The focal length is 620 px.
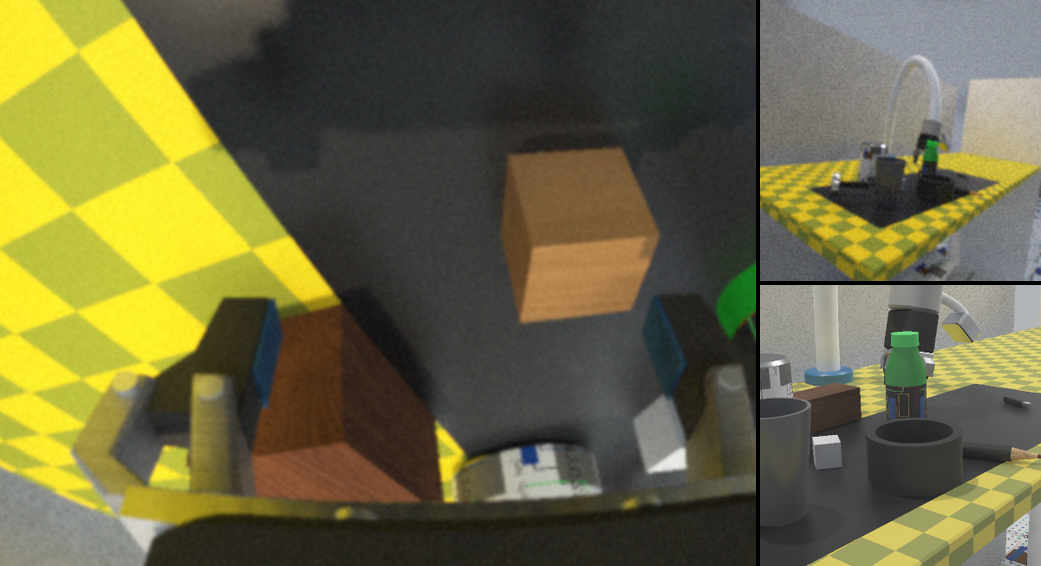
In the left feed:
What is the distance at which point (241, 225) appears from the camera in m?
0.15

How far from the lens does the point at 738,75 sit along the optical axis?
11.7 cm

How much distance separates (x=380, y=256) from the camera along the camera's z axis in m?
0.16

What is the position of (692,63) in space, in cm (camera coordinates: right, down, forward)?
(6.8, -4.7, 11.5)

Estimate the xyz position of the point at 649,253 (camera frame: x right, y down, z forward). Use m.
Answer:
(0.058, -0.006, 0.123)

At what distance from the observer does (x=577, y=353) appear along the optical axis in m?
0.21

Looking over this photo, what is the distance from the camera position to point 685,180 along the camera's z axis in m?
0.14

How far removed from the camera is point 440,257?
165mm

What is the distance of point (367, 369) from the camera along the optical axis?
18.7cm

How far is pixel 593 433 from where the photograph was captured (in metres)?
0.28

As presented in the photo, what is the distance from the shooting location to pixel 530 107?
12.5 cm
